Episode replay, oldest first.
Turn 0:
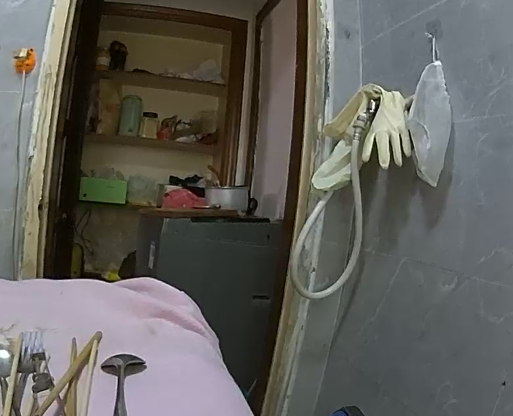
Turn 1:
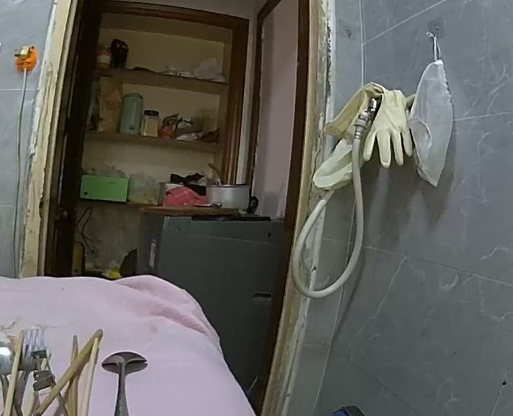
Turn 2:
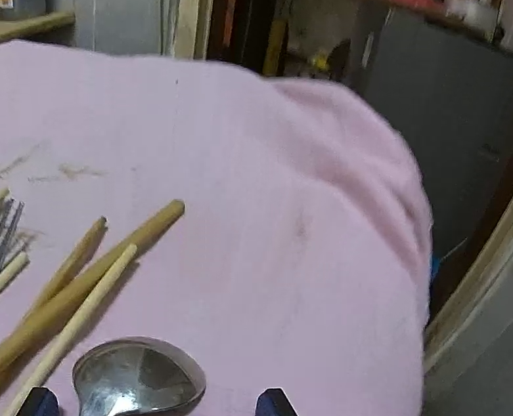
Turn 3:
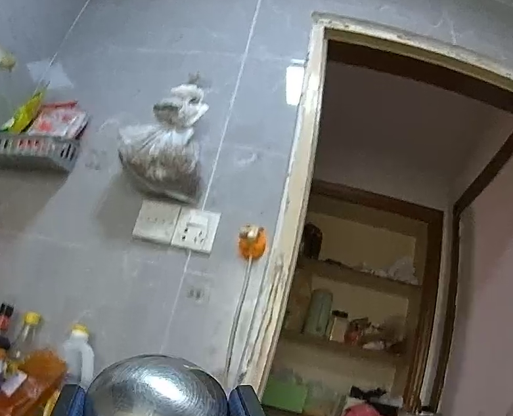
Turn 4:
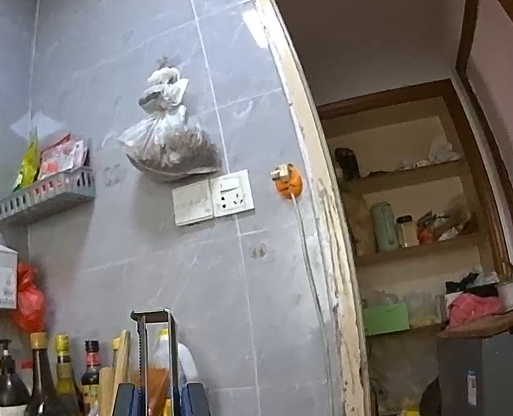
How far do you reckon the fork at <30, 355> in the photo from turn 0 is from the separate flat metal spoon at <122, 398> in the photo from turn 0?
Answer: 126 mm
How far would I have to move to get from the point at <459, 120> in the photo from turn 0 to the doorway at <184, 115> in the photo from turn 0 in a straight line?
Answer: 1842 mm
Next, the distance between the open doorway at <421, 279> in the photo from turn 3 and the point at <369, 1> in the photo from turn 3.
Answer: 1478 mm
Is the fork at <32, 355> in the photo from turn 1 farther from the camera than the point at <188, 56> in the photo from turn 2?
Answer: No
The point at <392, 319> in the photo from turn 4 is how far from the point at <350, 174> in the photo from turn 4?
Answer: 774 mm
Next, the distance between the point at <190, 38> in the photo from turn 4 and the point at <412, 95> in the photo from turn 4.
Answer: 1528 mm
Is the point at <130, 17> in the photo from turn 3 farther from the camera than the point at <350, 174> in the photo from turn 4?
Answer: No
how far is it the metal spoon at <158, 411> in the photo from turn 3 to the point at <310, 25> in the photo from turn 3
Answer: 1165 mm
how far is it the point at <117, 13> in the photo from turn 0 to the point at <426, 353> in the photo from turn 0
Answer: 2294 mm
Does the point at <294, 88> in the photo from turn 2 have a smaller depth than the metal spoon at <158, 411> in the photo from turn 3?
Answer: No
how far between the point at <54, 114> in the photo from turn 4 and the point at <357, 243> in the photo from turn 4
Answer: 1530 mm
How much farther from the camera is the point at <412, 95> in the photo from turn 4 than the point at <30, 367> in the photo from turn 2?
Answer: 1968 mm
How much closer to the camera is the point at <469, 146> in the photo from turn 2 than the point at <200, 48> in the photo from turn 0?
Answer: 1376 mm
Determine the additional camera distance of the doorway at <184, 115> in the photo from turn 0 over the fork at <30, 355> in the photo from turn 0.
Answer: 2029 mm
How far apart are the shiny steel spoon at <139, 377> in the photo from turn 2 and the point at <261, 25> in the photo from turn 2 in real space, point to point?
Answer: 1551 mm
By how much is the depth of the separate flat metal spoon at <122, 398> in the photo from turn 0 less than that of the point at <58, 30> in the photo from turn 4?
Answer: 895 mm
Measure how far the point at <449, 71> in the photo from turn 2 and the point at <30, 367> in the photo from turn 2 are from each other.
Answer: 1070 mm
